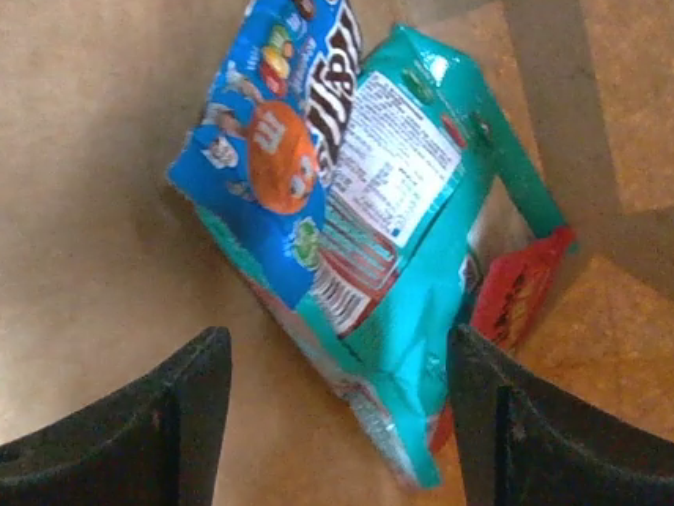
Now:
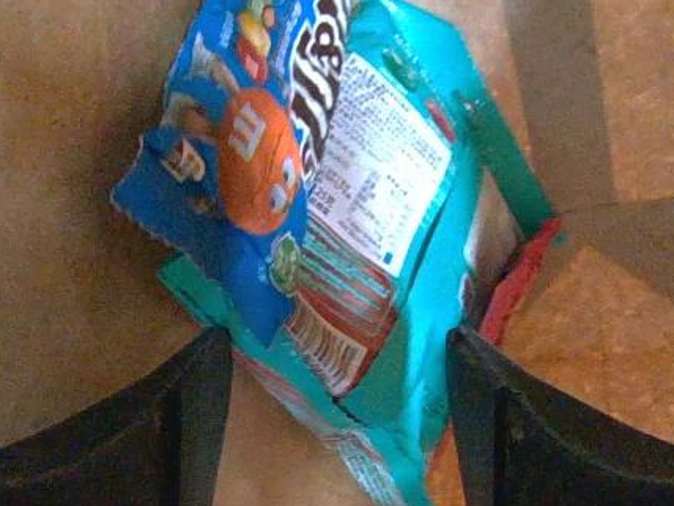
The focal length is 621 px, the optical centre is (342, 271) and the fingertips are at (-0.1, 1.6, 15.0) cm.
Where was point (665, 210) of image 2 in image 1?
[667, 219]
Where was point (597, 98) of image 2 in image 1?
[598, 118]
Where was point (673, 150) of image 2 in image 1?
[670, 163]
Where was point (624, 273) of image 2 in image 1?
[634, 281]
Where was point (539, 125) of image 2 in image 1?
[548, 143]
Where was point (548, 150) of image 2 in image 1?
[558, 166]
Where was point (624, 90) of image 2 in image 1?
[622, 110]
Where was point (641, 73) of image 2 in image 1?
[636, 94]
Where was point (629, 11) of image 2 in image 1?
[621, 41]
